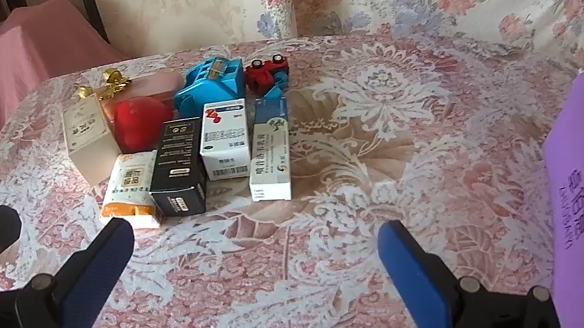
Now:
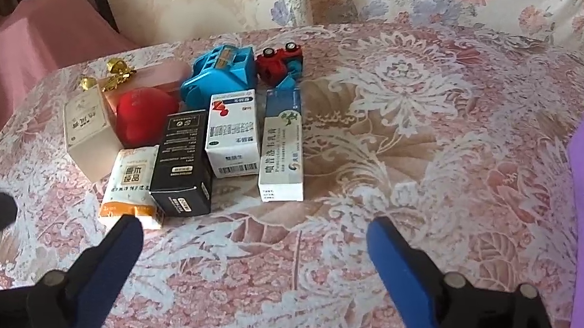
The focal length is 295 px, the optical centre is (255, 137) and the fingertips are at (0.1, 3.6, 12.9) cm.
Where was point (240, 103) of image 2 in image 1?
[231, 110]
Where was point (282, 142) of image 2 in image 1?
[271, 146]
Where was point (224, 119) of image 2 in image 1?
[216, 125]
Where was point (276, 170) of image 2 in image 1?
[265, 171]
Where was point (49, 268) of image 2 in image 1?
[43, 270]
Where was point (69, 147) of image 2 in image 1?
[70, 152]
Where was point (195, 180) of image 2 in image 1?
[192, 181]
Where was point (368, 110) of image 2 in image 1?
[350, 116]
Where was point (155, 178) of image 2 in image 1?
[154, 180]
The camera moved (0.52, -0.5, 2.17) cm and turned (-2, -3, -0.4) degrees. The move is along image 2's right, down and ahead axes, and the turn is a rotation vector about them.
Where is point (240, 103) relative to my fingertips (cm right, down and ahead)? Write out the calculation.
In image 1: (231, 110)
Lens distortion: small
Without the rotation = (231, 110) rotated by (2, 3, 0.4) degrees = (247, 100)
Parallax in x = 247 - 240 = 7 px, too small to triangulate
Depth by eye ≈ 25.4 cm
Right of the camera = (x - centre x) · depth / focal length = (240 - 255) · 25.4 / 295 = -1.3 cm
Down from the camera = (y - centre y) · depth / focal length = (103 - 137) · 25.4 / 295 = -2.9 cm
Offset = (right, down, depth) - fingertips = (-1.3, -2.9, 25.4) - (0.1, 3.6, 12.9) = (-1.4, -6.5, 12.5) cm
Would closing now pinch that exact spot? no
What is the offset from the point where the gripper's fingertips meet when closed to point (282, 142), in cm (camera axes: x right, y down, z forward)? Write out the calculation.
In image 1: (271, 146)
Lens distortion: small
Without the rotation = (271, 146) rotated by (2, 3, 0.4) degrees = (287, 136)
Parallax in y = 136 - 142 = -6 px, too small to triangulate
Depth by eye ≈ 23.7 cm
Right of the camera = (x - centre x) · depth / focal length = (282 - 255) · 23.7 / 295 = 2.2 cm
Down from the camera = (y - centre y) · depth / focal length = (142 - 137) · 23.7 / 295 = 0.4 cm
Offset = (right, down, depth) - fingertips = (2.2, 0.4, 23.7) - (0.1, 3.6, 12.9) = (2.1, -3.2, 10.8) cm
Would closing now pinch that exact spot? no
